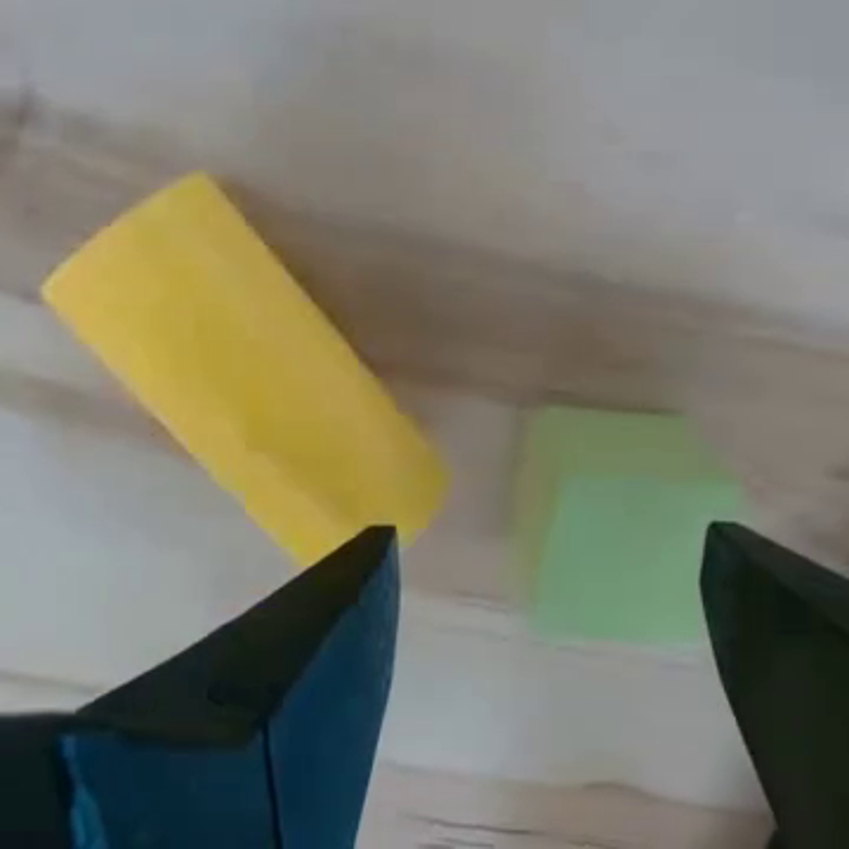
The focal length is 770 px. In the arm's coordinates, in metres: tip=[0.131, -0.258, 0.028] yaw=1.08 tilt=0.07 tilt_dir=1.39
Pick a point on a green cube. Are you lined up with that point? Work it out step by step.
Green cube: at (626, 486)
Going straight down, the gripper lands at: (542, 529)
Gap right in the picture ~ 0.013 m
Gap up in the picture ~ 0.008 m
Picture right, in the arm's axes = (cos(yaw), sin(yaw)) = (cos(1.08), sin(1.08)) = (0.471, 0.882)
Picture up, in the arm's axes = (-sin(yaw), cos(yaw)) = (-0.882, 0.471)
Move = gap right * picture right + gap up * picture up = 0.013 * (0.471, 0.882) + 0.008 * (-0.882, 0.471) = (-0.001, 0.015) m
New position = tip + move = (0.131, -0.258) + (-0.001, 0.015) = (0.130, -0.243) m
Distance to move = sqrt((-0.001)**2 + 0.015**2) = 0.015 m
Lined up (within 0.02 m)? 0.015 < 0.02, so yes
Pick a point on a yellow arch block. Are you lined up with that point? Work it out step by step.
Yellow arch block: at (175, 293)
Going straight down, the gripper lands at: (542, 529)
Gap right in the picture ~ -0.051 m
Gap up in the picture ~ 0.038 m
Picture right, in the arm's axes = (cos(yaw), sin(yaw)) = (cos(1.08), sin(1.08)) = (0.471, 0.882)
Picture up, in the arm's axes = (-sin(yaw), cos(yaw)) = (-0.882, 0.471)
Move = gap right * picture right + gap up * picture up = -0.051 * (0.471, 0.882) + 0.038 * (-0.882, 0.471) = (-0.058, -0.027) m
New position = tip + move = (0.131, -0.258) + (-0.058, -0.027) = (0.073, -0.285) m
Distance to move = sqrt((-0.058)**2 + (-0.027)**2) = 0.064 m
Lined up (within 0.02 m)? 0.064 >= 0.02, so no
